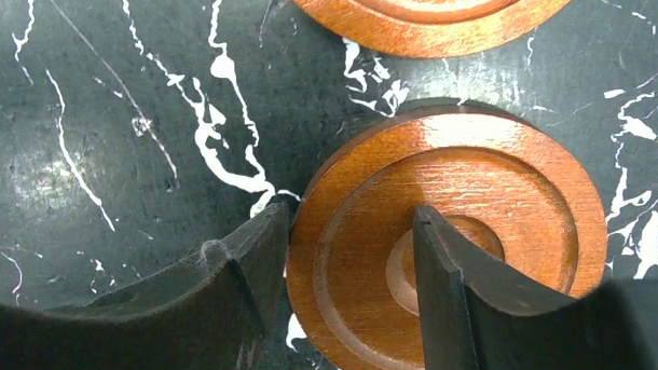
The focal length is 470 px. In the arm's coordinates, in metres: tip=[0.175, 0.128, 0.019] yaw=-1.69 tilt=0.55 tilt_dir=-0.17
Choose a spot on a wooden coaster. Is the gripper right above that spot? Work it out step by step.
Wooden coaster: pixel (457, 160)
Going straight down, the gripper lands at: (347, 214)
Gap right in the image ~ 0.034 m
Gap up in the image ~ 0.017 m
Image right, in the arm's axes = (cos(yaw), sin(yaw)) = (cos(-1.69), sin(-1.69)) = (-0.119, -0.993)
Image up, in the arm's axes = (-sin(yaw), cos(yaw)) = (0.993, -0.119)
Move = gap right * image right + gap up * image up = 0.034 * (-0.119, -0.993) + 0.017 * (0.993, -0.119) = (0.013, -0.036) m
Goal = tip + move = (0.175, 0.128) + (0.013, -0.036) = (0.188, 0.092) m
Length of the move = sqrt(0.013**2 + (-0.036)**2) = 0.038 m
Lined up (within 0.02 m)? 0.038 >= 0.02, so no
